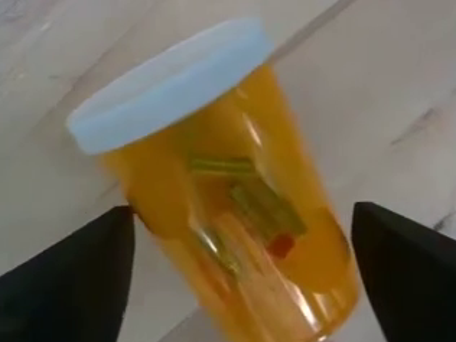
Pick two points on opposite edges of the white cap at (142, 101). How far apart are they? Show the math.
Actual size: about 4.0 cm
Edge pixels: (76, 138), (265, 33)
Apparent size = sqrt((265 - 76)^2 + (138 - 33)^2) = 216 px
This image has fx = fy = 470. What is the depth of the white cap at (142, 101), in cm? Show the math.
Distance from the camera = focal length * actual size / apparent size = 470 * 4.0 / 216 = 8.7 cm
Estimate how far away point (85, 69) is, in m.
0.118
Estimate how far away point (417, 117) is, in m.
0.139
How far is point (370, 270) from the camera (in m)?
0.097
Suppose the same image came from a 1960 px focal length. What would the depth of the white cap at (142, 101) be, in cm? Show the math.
Distance from the camera = focal length * actual size / apparent size = 1960 * 4.0 / 216 = 36.3 cm
